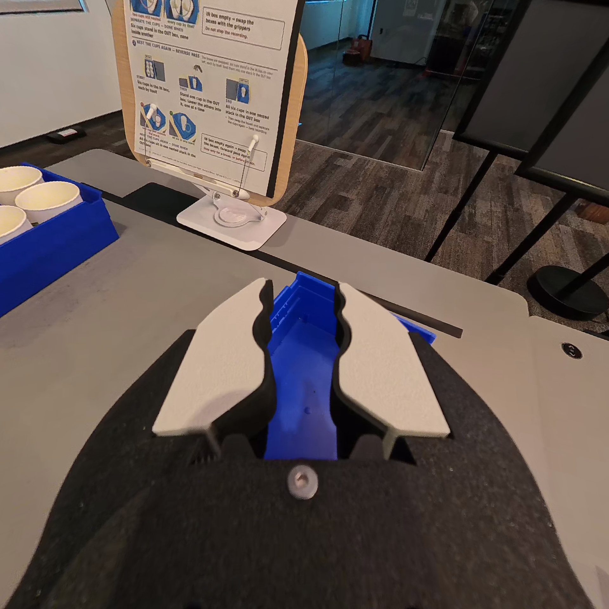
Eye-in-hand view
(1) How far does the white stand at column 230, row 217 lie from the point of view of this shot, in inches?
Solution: 23.8 in
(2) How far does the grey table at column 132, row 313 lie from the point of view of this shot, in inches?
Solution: 17.3 in
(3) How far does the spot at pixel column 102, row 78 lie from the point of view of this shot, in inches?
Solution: 99.5 in
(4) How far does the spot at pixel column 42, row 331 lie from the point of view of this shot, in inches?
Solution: 16.0 in
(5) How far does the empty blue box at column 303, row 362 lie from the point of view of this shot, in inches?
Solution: 16.0 in
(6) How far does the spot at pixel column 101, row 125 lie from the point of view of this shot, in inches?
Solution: 102.8 in
